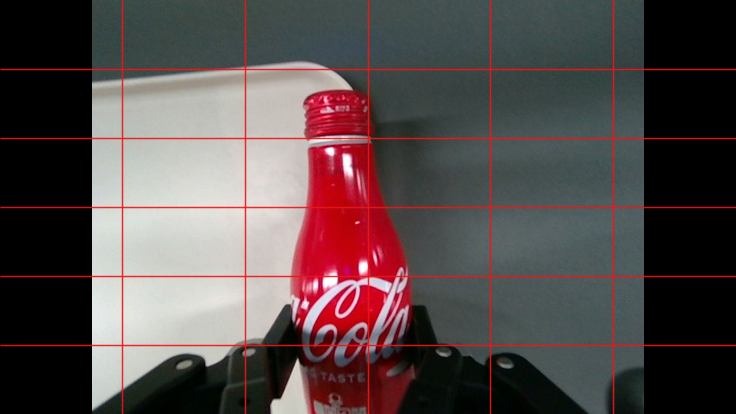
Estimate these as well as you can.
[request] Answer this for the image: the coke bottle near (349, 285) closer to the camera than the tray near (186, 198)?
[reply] Yep.
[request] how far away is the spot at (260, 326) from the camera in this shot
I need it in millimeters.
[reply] 208 millimeters.
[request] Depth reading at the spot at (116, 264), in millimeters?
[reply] 204 millimeters.
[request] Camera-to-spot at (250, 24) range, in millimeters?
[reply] 194 millimeters.
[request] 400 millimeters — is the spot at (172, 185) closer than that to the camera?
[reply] Yep.
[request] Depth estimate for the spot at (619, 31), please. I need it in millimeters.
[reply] 199 millimeters.
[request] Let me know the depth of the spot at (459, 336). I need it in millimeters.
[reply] 214 millimeters.
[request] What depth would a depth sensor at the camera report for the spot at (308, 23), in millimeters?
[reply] 195 millimeters.
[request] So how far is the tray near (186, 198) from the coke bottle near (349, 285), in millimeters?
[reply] 133 millimeters.
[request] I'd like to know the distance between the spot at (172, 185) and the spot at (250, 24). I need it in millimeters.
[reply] 107 millimeters.
